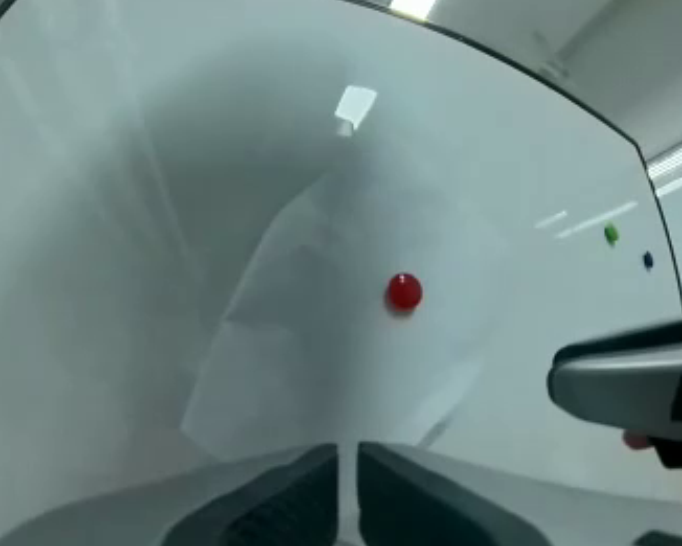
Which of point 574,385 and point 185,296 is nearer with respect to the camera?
point 574,385

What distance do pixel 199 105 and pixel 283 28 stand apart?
0.151 meters

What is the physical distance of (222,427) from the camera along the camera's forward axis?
18.3 centimetres

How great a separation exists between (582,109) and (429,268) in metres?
0.549

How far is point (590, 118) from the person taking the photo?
492 mm

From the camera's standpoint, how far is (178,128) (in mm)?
232

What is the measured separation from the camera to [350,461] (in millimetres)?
199

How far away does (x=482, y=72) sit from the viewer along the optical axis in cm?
39.4

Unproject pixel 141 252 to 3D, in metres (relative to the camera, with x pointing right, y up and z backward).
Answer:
(-0.138, 0.016, -0.199)

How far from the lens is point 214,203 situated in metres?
0.225

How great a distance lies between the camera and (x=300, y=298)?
0.737 ft

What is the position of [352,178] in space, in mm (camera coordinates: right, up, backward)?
(10, 82, -268)

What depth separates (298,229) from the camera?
0.784ft

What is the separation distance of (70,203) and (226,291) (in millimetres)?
138

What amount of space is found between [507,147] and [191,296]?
15.19 inches

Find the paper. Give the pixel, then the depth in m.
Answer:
[304, 348], 0.215 m

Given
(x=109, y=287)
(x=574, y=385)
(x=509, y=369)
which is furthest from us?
(x=509, y=369)

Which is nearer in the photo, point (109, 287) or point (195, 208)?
point (109, 287)
